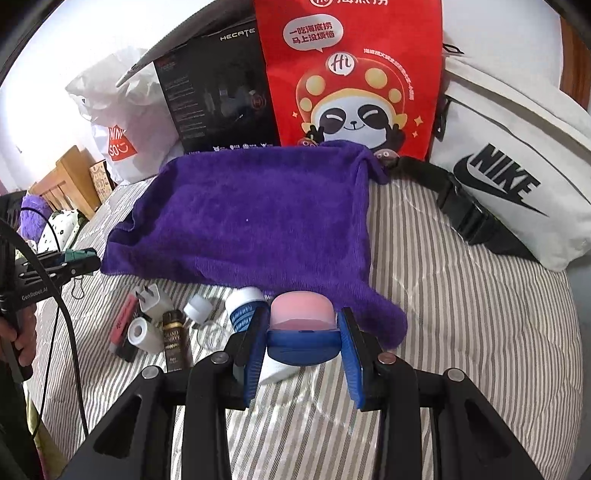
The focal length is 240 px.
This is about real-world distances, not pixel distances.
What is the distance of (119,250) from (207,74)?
0.953ft

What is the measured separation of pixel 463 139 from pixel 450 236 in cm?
12.9

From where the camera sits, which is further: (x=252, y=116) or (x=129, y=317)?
(x=252, y=116)

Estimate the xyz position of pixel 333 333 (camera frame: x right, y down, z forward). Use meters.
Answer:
(0.017, 0.043, 0.100)

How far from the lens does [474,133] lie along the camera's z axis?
0.202 meters

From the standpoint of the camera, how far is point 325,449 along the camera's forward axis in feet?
0.393

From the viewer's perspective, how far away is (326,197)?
0.286m

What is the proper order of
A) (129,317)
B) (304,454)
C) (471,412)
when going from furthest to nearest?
1. (129,317)
2. (304,454)
3. (471,412)

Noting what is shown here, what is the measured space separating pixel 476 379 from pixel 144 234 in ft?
1.429

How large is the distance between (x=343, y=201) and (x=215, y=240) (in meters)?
0.160

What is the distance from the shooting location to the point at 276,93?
285mm

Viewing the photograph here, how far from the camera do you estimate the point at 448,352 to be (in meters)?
0.151

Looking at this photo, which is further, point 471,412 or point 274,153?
point 274,153

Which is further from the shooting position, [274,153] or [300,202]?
[274,153]

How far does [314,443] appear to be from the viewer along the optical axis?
0.409ft

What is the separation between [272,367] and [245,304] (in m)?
0.054

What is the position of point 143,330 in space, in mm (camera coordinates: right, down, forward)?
(-143, 81, 173)

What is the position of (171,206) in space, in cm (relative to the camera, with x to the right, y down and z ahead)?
(-19.6, -5.6, 33.3)

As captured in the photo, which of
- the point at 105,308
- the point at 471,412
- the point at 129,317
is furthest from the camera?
the point at 105,308

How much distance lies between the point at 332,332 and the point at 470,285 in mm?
181

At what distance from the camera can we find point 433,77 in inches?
7.93

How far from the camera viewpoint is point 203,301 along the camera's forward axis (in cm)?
19.9

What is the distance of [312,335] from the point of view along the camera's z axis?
0.100 metres
